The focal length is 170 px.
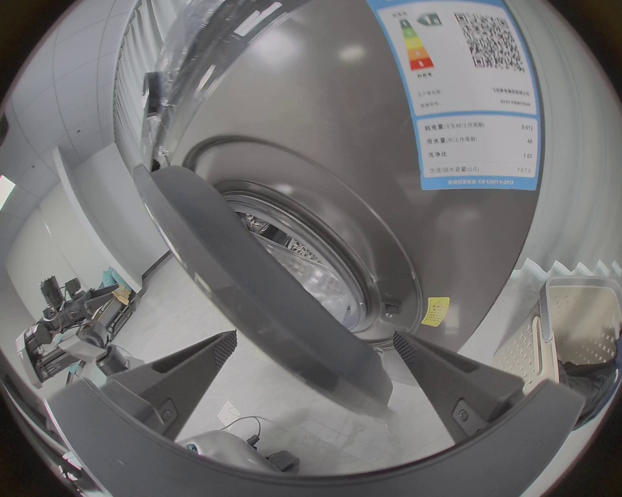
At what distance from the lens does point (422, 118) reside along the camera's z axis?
0.179 ft

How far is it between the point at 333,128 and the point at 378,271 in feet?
0.385

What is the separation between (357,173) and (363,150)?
0.047 feet

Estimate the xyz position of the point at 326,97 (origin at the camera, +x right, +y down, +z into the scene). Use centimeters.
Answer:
(0.8, -7.7, 6.8)

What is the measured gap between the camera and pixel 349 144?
0.081 metres

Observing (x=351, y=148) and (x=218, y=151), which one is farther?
(x=218, y=151)

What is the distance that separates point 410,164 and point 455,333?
179mm

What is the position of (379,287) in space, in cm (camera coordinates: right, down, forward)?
(6.8, 3.9, 16.0)

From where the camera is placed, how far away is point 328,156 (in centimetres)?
9.2

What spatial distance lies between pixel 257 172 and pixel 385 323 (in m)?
0.225

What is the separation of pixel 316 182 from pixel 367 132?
0.048 m

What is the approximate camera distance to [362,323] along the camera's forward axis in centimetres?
22.9

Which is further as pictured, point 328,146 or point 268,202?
point 268,202

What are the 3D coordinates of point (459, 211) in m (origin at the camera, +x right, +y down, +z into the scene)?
(0.080, -0.020, 0.072)

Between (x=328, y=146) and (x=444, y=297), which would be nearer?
(x=328, y=146)

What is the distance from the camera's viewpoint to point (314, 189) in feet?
0.390

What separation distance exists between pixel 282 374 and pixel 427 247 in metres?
0.707

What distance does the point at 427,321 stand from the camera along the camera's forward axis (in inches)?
5.67

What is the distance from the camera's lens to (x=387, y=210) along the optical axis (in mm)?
97

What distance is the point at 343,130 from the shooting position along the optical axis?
0.253ft

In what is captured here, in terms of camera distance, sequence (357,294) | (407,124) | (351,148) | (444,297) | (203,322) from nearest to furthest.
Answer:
(407,124) → (351,148) → (444,297) → (357,294) → (203,322)

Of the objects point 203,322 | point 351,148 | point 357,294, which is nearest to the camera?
point 351,148

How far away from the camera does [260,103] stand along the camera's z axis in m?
0.084
